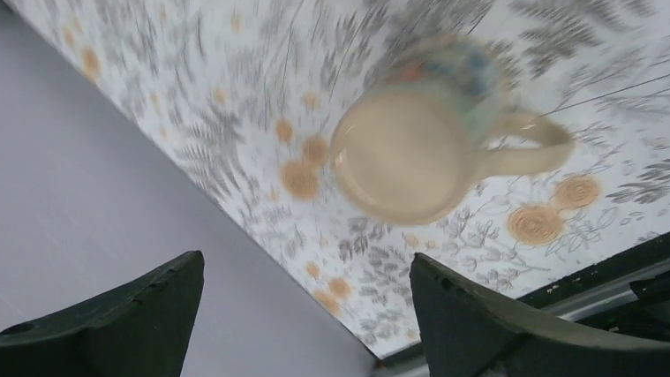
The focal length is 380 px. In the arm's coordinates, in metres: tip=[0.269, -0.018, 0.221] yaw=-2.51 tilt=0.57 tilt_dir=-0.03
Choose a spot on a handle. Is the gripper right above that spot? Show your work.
Handle: at (517, 159)
Spot straight below the gripper: (362, 185)
Offset right in the image ~ 0.078 m
Offset up in the image ~ -0.025 m (measured in the arm's xy plane; from this camera angle, the point appears above the landing spot)
Image right, in the arm's axes = (cos(yaw), sin(yaw)) = (cos(-2.51), sin(-2.51)) = (-0.807, -0.590)
Image up, in the arm's axes = (-sin(yaw), cos(yaw)) = (0.590, -0.807)
Move = offset right * image right + offset up * image up = 0.078 * (-0.807, -0.590) + (-0.025) * (0.590, -0.807) = (-0.078, -0.026) m
Target = tip + move = (0.269, -0.018) + (-0.078, -0.026) = (0.191, -0.044) m
Distance to move = sqrt((-0.078)**2 + (-0.026)**2) = 0.082 m
Lined up (within 0.02 m)? 0.082 >= 0.02, so no
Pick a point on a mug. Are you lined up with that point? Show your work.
Mug: at (410, 154)
Spot straight below the gripper: (362, 185)
Offset right in the image ~ 0.023 m
Offset up in the image ~ 0.021 m
Image right, in the arm's axes = (cos(yaw), sin(yaw)) = (cos(-2.51), sin(-2.51)) = (-0.807, -0.590)
Image up, in the arm's axes = (-sin(yaw), cos(yaw)) = (0.590, -0.807)
Move = offset right * image right + offset up * image up = 0.023 * (-0.807, -0.590) + 0.021 * (0.590, -0.807) = (-0.006, -0.031) m
Target = tip + move = (0.269, -0.018) + (-0.006, -0.031) = (0.263, -0.049) m
Distance to move = sqrt((-0.006)**2 + (-0.031)**2) = 0.032 m
Lined up (within 0.02 m)? 0.032 >= 0.02, so no
